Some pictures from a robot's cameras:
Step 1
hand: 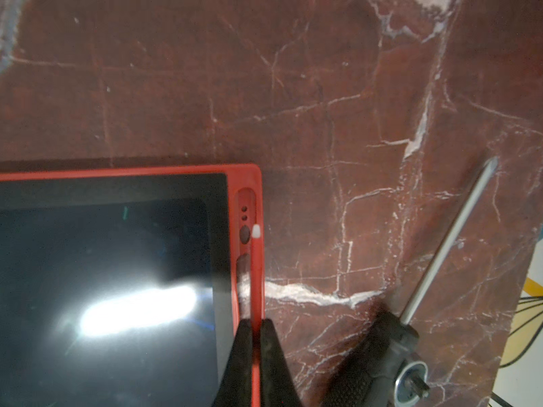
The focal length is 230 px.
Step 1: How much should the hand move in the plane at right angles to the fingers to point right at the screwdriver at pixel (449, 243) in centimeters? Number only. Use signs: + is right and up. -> [11, 1]
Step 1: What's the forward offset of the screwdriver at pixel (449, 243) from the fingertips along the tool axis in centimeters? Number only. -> 4
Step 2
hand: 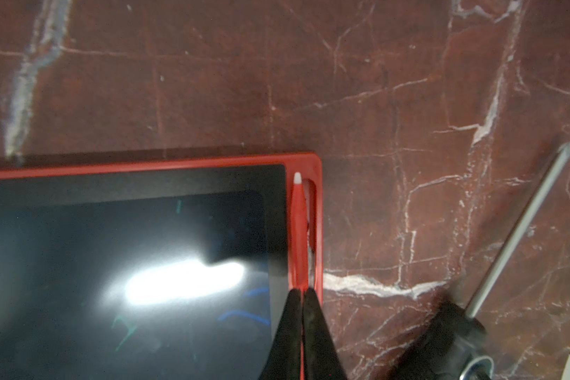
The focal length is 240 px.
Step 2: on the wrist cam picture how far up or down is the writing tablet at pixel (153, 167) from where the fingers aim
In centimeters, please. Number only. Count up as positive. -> 5
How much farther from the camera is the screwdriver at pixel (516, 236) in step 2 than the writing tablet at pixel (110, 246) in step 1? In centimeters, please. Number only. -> 3
